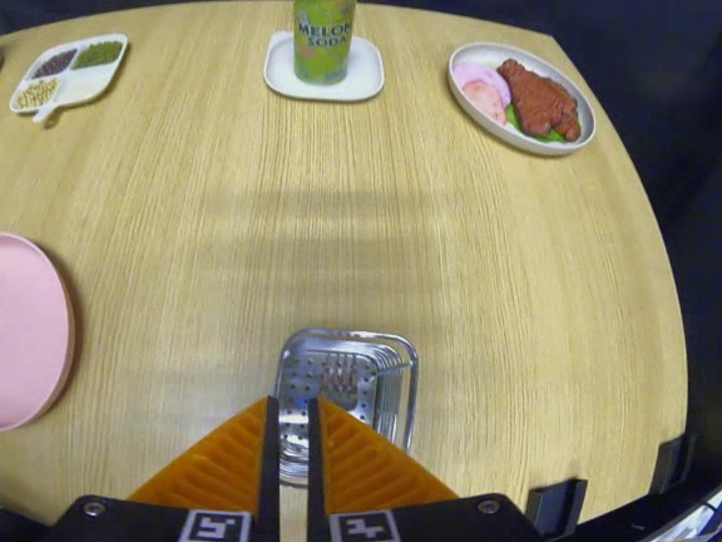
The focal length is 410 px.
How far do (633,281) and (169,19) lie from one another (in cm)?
73.6

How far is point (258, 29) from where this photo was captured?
0.460m

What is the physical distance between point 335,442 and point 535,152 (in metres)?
0.404

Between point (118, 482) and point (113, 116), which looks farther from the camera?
point (113, 116)

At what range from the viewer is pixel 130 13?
1.516ft

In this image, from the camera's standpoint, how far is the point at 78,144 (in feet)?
1.153

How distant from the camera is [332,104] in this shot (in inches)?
16.14

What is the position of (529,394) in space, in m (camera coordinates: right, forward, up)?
(0.145, 0.313, -0.120)

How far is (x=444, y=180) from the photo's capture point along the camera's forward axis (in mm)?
385

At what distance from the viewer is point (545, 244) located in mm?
371

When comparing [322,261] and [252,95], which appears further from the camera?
[252,95]

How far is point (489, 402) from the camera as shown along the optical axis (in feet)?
1.006

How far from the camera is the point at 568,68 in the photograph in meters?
0.509

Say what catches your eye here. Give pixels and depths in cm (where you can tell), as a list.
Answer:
- wooden table (236, 198): 35.1 cm
- wire cutlery holder (351, 389)
- soda bottle (324, 13): 30.9 cm
- pink plate (16, 360): 25.5 cm
- divided snack tray (69, 77): 37.0 cm

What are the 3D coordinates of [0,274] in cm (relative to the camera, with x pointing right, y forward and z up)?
(-33.3, 27.5, -1.2)

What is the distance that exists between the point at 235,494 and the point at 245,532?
21mm

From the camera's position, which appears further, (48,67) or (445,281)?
(48,67)

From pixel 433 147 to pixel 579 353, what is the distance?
271mm
